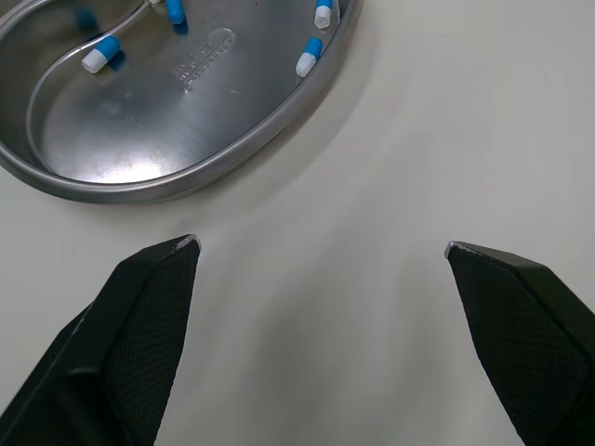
Q1. What is the depth value of the surface at (161, 275)?
A1. 7.3 cm

Q2. What is the depth value of the surface at (293, 117)?
A2. 13.3 cm

Q3. What is the depth value of the surface at (18, 44)?
A3. 14.6 cm

Q4. What is the depth value of the surface at (548, 383)?
A4. 6.2 cm

